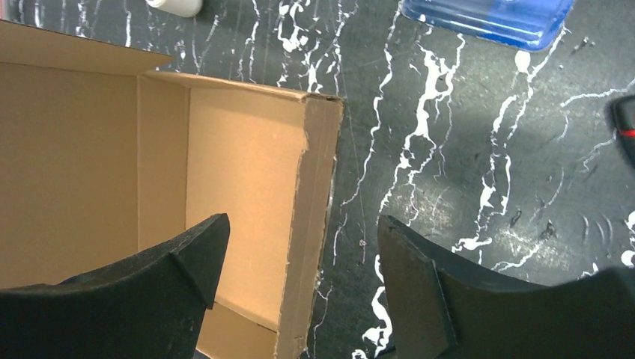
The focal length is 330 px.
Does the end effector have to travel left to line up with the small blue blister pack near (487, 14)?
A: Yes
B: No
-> B: No
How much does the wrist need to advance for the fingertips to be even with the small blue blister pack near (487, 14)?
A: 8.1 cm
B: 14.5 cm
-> B: 14.5 cm
